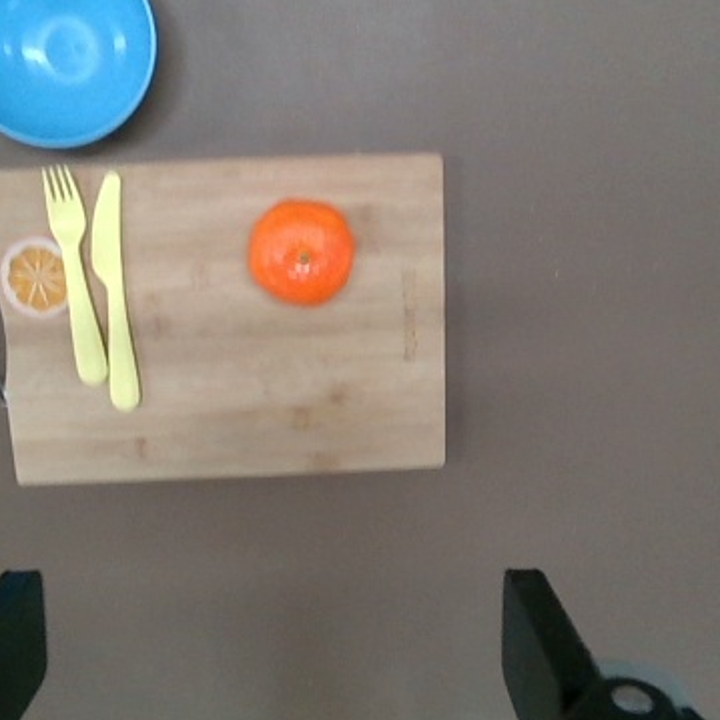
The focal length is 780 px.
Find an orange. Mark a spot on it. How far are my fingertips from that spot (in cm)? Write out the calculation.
Where the fingertips would meet: at (276, 587), depth: about 16.4 cm
Orange: at (301, 249), depth: about 50.4 cm
Ahead = object depth - fingertip depth = 50.4 - 16.4 = 34.0 cm
Right of the fingertips: about -0.5 cm
Down from the fingertips: about -9.1 cm
Distance = sqrt(ahead^2 + right^2 + down^2) = sqrt(34.0^2 + (-0.5)^2 + (-9.1)^2) = 35.2 cm
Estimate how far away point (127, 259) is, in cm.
56.1
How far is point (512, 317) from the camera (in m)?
0.59
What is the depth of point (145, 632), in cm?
63.1
